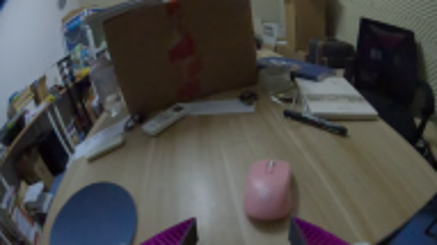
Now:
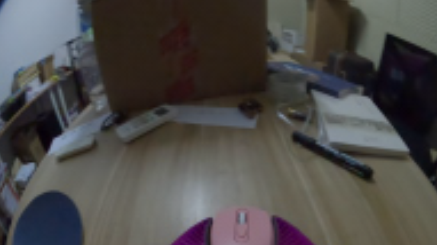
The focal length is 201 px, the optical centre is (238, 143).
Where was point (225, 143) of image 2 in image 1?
[235, 124]
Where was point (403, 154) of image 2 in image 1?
[373, 116]
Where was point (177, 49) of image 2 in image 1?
[183, 57]
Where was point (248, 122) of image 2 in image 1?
[248, 108]
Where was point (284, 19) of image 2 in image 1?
[264, 13]
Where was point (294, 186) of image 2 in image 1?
[289, 145]
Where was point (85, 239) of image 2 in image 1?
[139, 208]
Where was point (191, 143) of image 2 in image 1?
[208, 128]
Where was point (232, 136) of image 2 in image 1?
[239, 119]
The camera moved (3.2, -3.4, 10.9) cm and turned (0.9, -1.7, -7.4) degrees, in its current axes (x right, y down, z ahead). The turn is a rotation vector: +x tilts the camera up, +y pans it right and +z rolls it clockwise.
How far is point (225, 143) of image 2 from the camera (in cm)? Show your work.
Same point in image 1: (235, 124)
Lens distortion: small
With the camera's turn undone = (235, 124) rotated by (-0.9, 1.7, 7.4) degrees = (243, 127)
Disparity in x = 243 − 225 = 18 px
Pixels from centre = 243 − 238 = 5 px
Depth = (focal length × move right − pixels from centre × move ahead) / disparity = (201 × 3.2 − 5 × 10.9) / 18 = (643.2 − 54.5) / 18 = 588.7 / 18 = 32.7 cm
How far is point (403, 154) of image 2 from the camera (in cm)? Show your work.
Same point in image 1: (373, 116)
Lens distortion: too large to triangulate
Estimated depth ≈ 27.0 cm
